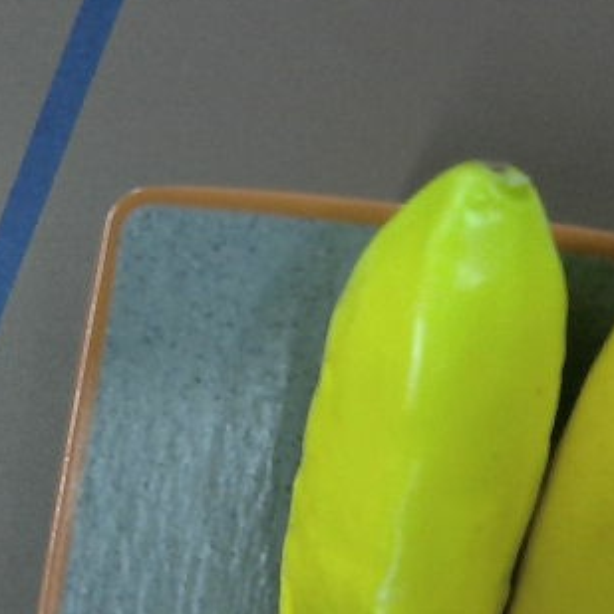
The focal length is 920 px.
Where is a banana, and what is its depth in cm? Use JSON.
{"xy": [438, 386], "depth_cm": 14.0}
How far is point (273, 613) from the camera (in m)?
0.180
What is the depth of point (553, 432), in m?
0.159
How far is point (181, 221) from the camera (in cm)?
16.5
